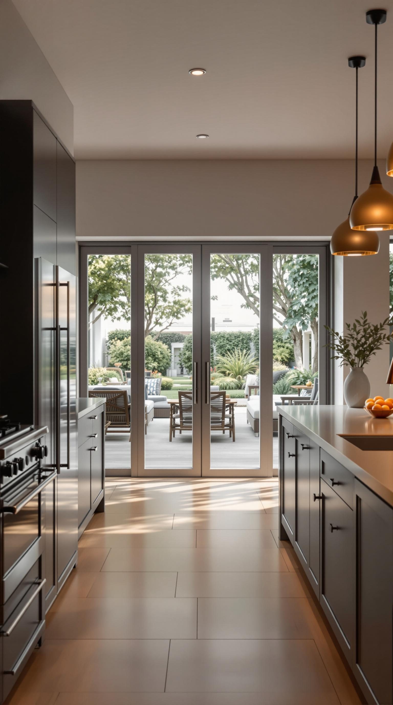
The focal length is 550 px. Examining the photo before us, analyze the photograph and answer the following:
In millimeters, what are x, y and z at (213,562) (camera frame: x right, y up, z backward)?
(107, -1320, -3469)

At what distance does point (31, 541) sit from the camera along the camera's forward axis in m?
2.26

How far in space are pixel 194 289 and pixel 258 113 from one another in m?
1.94

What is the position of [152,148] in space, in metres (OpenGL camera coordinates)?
(-0.40, 1.88, -5.09)

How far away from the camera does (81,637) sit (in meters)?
2.56

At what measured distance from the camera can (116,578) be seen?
3.24 m

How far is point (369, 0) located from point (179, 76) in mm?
1314

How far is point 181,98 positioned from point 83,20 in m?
1.10

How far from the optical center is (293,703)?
2084 mm

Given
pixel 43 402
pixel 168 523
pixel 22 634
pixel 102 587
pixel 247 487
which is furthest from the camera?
pixel 247 487

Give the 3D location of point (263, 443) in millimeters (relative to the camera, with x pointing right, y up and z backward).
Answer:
(698, -946, -5742)

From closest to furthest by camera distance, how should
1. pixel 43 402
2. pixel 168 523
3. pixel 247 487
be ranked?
pixel 43 402
pixel 168 523
pixel 247 487

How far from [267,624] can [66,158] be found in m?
2.78

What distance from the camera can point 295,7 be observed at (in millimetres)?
2961

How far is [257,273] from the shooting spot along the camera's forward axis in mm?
5766

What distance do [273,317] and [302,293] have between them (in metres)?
0.40

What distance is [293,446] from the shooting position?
346 cm

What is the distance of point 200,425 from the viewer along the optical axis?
575 centimetres

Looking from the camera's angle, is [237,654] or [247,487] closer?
[237,654]

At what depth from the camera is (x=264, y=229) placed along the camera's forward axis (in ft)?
17.8

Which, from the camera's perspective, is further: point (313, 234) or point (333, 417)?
point (313, 234)

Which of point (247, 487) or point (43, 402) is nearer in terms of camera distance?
point (43, 402)

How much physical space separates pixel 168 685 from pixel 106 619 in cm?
64
